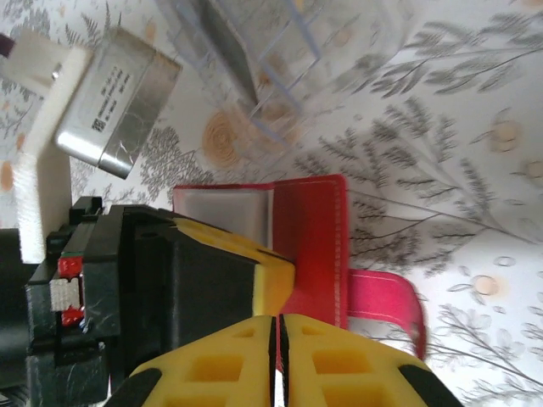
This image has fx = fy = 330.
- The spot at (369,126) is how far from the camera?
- 177 millimeters
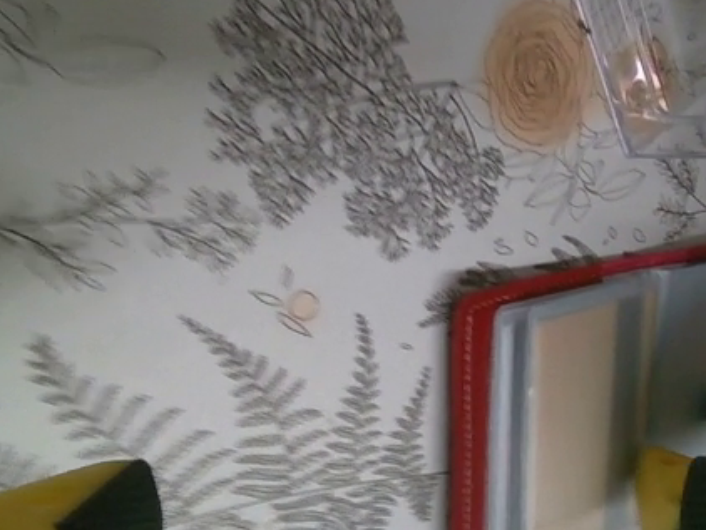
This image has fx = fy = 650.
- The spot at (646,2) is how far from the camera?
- 187 millimeters
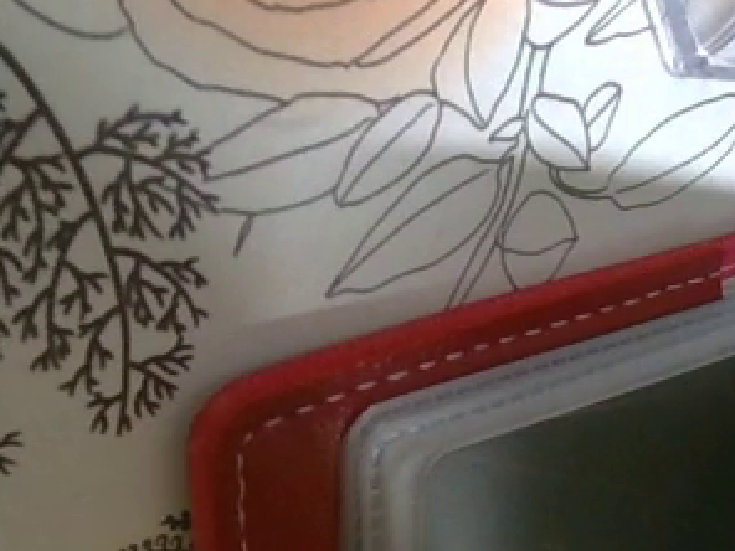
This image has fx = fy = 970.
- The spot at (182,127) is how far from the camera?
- 66 millimeters
